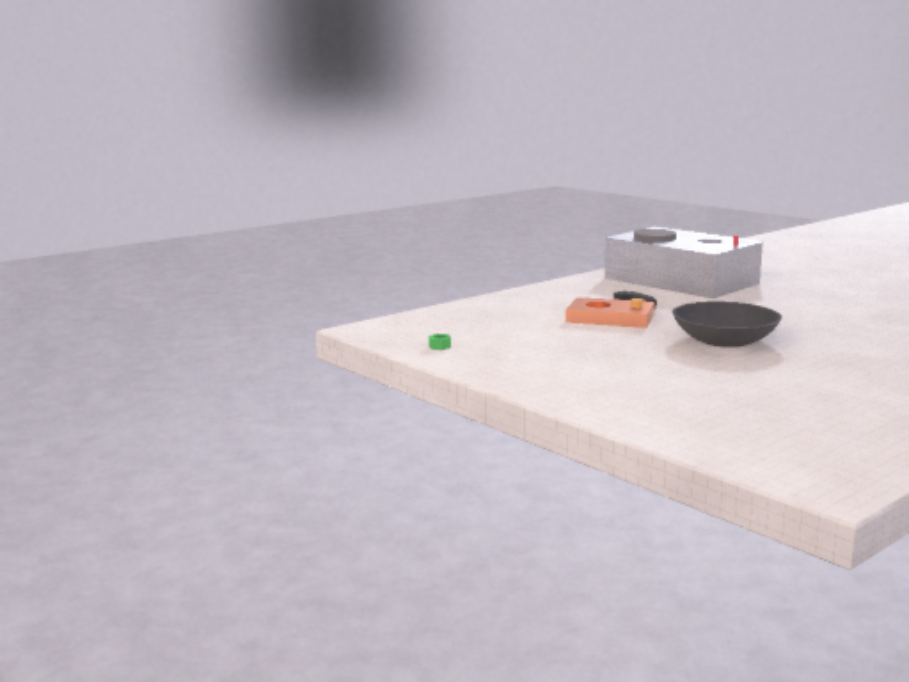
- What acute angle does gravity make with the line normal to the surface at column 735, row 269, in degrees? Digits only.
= 90
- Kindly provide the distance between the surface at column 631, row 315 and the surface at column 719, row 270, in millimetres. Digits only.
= 166
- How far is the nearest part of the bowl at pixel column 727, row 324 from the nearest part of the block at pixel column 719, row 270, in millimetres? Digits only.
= 114
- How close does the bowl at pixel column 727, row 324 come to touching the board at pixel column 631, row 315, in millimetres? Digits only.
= 32
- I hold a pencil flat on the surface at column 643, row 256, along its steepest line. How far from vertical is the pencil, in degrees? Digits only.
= 0
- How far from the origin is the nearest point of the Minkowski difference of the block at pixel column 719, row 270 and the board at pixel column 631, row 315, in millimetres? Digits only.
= 100
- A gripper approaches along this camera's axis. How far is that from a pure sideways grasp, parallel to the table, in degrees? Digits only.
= 16
